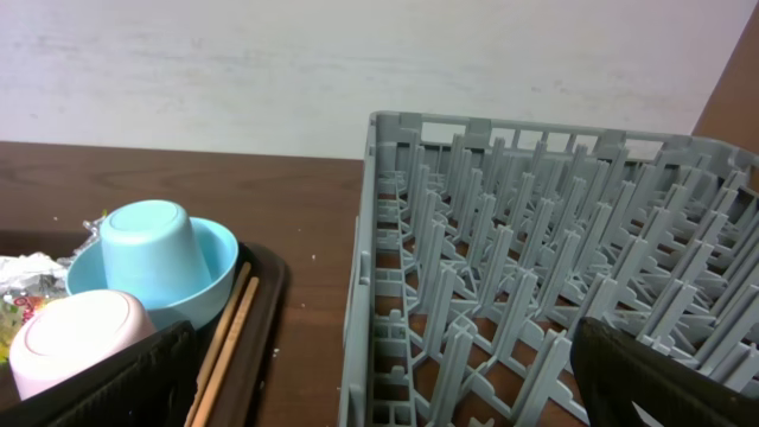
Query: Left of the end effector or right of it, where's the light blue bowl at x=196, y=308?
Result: To reach the light blue bowl at x=196, y=308, the hand has to go left.
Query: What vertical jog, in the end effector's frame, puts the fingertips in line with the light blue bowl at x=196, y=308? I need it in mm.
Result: In the tool frame, the vertical correction needed to align with the light blue bowl at x=196, y=308 is 104 mm down.
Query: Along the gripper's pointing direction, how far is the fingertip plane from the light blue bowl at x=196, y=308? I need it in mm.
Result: The axial distance from the jaws to the light blue bowl at x=196, y=308 is 146 mm.
